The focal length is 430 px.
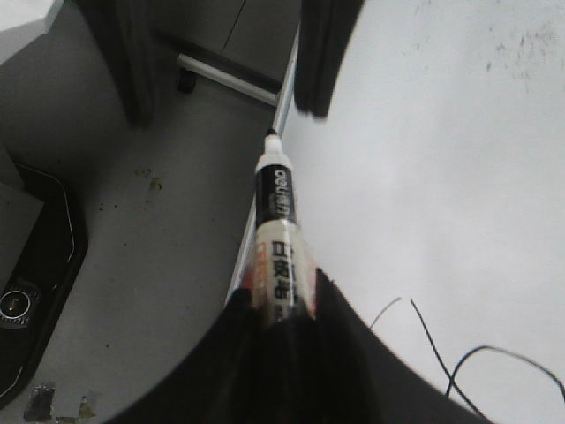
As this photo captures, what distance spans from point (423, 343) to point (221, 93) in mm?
1013

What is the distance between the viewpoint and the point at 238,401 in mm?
69

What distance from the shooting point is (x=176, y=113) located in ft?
3.792

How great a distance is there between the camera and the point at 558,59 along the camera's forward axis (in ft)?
1.133

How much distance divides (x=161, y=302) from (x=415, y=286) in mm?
814

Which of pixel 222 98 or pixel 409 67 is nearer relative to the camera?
pixel 409 67

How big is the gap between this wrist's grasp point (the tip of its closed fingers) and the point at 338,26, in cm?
9.1

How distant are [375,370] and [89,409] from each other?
3.422ft

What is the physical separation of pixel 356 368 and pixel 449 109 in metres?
0.358

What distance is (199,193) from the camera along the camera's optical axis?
3.704 ft

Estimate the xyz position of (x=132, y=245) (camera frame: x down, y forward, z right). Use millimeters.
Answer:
(103, 1041, -350)

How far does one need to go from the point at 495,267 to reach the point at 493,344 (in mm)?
53

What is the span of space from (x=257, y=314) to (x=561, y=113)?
32.8 cm

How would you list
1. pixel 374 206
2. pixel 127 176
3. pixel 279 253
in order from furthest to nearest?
pixel 127 176 > pixel 374 206 > pixel 279 253

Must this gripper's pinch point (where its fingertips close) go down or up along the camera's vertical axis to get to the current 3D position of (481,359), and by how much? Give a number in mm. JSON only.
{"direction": "down", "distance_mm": 74}

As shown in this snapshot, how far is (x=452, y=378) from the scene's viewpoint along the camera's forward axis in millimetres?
299

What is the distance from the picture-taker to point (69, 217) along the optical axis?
91.9cm

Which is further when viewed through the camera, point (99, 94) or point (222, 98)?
point (222, 98)

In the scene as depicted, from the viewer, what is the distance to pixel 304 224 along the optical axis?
0.430 meters

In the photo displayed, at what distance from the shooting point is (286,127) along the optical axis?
1.656ft

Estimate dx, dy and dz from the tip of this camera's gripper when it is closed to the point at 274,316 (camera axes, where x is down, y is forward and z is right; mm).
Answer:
(-7, -21, -4)

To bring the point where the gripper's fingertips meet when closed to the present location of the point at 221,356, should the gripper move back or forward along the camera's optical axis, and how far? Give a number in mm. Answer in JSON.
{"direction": "back", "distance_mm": 36}

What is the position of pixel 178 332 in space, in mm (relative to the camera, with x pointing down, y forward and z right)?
(310, 1037, -239)

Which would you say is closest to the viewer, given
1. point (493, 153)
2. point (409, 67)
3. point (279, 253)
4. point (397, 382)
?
point (397, 382)

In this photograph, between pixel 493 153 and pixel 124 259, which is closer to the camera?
pixel 493 153

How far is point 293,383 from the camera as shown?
0.081m

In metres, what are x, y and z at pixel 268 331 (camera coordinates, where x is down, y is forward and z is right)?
(0.027, 0.089, -0.002)
